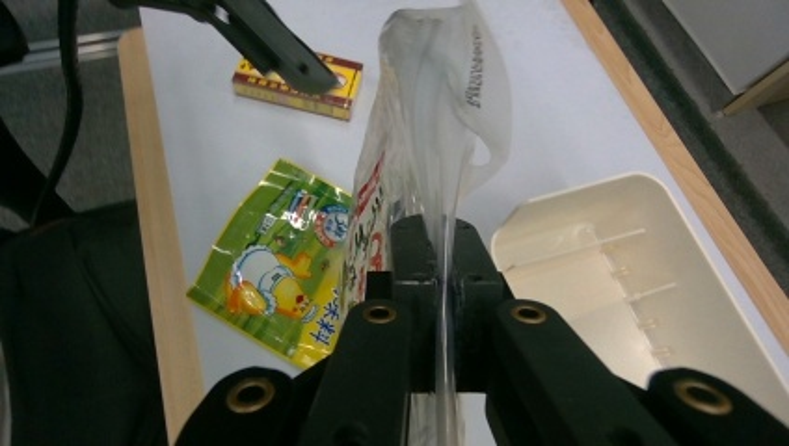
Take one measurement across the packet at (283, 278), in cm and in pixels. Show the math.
Actual size ≈ 14.3 cm
Opposite edges: (250, 335), (338, 188)
Size in pixels = sqrt((338 - 250)^2 + (335 - 188)^2) = 171 px
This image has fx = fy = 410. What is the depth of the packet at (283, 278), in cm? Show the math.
Distance = focal length * actual size / size in pixels = 410 * 14.3 / 171 = 34.3 cm
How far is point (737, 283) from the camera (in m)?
0.399
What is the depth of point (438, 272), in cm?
8.4
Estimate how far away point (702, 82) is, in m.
1.307
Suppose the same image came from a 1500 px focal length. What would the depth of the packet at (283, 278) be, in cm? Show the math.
Distance = focal length * actual size / size in pixels = 1500 * 14.3 / 171 = 125.4 cm
